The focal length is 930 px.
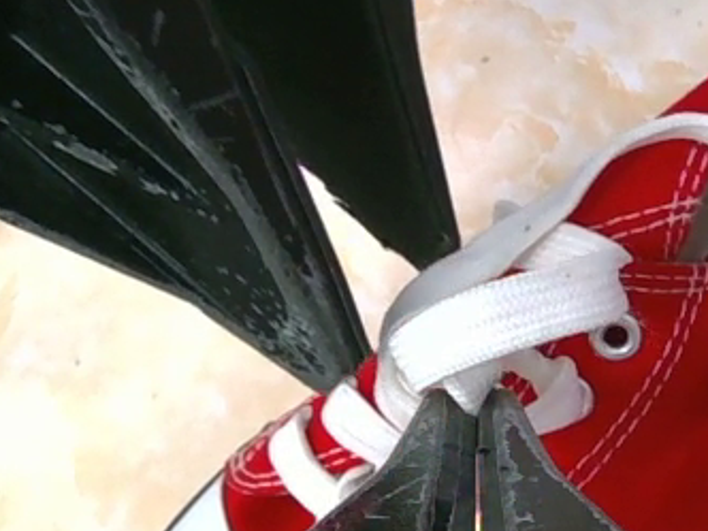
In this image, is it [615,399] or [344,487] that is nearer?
[615,399]

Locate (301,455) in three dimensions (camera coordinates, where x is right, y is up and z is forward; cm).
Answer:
(-1.0, -4.0, 19.5)

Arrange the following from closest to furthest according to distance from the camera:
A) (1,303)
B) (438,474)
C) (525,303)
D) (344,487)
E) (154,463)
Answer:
(438,474) → (525,303) → (344,487) → (154,463) → (1,303)

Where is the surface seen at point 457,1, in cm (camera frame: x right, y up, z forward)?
(3.4, 8.4, 29.5)

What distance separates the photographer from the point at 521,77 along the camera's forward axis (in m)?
0.268

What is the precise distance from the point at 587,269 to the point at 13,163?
9.1 centimetres

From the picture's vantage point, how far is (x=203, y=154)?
0.125 metres

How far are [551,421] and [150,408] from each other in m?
0.167

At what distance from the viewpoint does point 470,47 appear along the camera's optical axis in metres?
0.284

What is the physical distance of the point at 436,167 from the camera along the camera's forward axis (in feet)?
0.528

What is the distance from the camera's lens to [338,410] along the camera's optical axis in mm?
191

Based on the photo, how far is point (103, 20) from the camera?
112mm

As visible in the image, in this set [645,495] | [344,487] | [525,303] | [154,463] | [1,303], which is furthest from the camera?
[1,303]

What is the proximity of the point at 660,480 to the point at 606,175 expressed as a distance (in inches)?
2.14

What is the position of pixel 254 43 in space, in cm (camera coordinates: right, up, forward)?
(-1.6, 3.8, 16.4)

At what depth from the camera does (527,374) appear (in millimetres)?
157

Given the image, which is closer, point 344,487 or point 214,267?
point 214,267

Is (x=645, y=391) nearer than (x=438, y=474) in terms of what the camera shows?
No

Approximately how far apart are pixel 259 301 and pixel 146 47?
0.048 metres

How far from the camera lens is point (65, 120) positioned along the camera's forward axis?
150 mm

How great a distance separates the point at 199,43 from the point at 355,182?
5.4cm

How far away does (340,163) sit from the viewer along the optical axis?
0.169m
